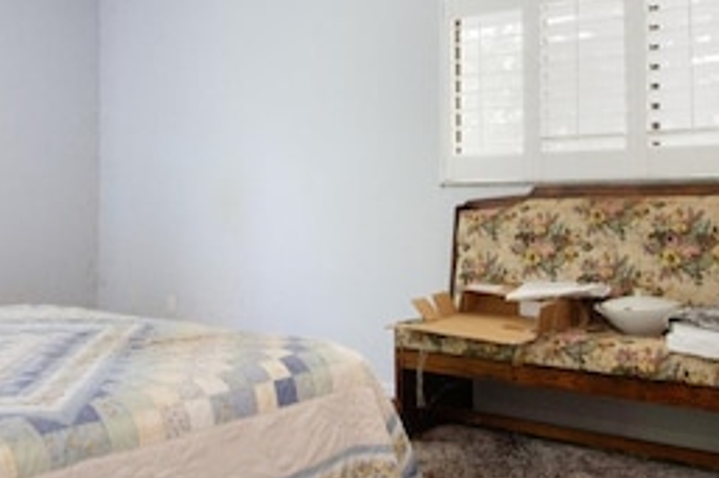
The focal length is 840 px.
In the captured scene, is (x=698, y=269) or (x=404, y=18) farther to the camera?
(x=404, y=18)

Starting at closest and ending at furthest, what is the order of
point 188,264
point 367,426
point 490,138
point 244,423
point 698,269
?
point 244,423, point 367,426, point 698,269, point 490,138, point 188,264

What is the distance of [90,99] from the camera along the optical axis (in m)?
5.37

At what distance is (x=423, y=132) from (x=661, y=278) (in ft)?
4.32

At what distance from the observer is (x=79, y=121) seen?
5.31 meters

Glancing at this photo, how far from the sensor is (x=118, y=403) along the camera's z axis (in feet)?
5.23

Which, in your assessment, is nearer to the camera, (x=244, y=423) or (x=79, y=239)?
(x=244, y=423)

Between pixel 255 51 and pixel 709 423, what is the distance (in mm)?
2891

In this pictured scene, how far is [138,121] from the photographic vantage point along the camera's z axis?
5222 millimetres

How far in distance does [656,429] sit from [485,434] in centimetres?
65

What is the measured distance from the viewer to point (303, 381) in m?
1.95

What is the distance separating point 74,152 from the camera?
17.3 ft

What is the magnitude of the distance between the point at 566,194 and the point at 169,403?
230 centimetres

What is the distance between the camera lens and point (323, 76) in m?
4.35

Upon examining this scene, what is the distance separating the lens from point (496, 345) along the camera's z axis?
115 inches

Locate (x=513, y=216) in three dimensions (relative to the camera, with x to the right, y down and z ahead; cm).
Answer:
(64, -10, 358)

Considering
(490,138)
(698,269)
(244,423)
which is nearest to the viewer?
(244,423)

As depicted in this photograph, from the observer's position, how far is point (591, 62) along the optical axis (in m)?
3.52

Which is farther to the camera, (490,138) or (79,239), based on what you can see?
(79,239)

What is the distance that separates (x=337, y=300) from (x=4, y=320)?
2078mm

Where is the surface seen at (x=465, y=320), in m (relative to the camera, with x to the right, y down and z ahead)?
(0.39, 0.30, 3.22)

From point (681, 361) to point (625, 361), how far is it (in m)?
0.16

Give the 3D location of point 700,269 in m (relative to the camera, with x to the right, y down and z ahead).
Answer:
(1.22, 0.10, 3.12)
